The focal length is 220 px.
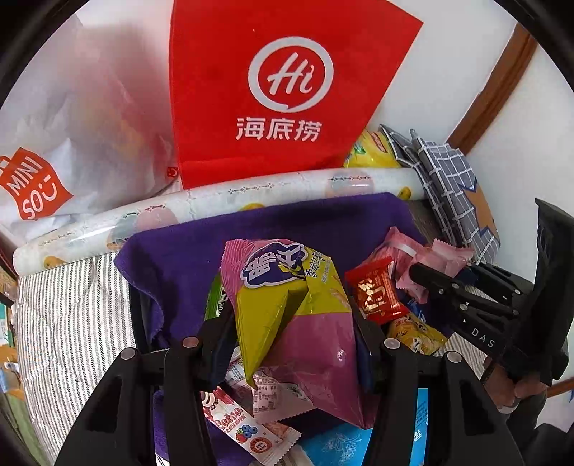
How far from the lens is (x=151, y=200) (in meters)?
0.182

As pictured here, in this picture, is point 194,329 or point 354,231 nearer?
point 194,329

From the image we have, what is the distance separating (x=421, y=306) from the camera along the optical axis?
0.222m

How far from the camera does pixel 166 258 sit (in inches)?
7.53

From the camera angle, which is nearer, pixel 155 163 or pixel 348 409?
pixel 348 409

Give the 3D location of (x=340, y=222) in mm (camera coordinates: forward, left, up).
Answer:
(270, -61, 27)

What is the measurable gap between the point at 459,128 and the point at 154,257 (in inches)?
29.48

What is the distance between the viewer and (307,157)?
0.264 m

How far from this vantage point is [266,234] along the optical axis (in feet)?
0.770

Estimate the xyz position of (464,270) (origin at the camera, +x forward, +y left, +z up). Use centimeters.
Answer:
(16.2, -16.4, -2.4)

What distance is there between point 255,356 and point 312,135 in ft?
0.779

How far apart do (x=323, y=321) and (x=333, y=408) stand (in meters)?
0.038

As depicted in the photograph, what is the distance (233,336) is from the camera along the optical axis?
0.089 metres

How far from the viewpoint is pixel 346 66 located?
0.530 feet

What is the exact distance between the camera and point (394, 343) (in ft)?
0.236

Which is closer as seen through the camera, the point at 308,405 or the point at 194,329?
the point at 308,405

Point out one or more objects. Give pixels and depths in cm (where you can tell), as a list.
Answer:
- purple fleece cloth [187, 251]: 20.0 cm
- striped grey bedding [72, 305]

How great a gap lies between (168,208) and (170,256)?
0.047 meters
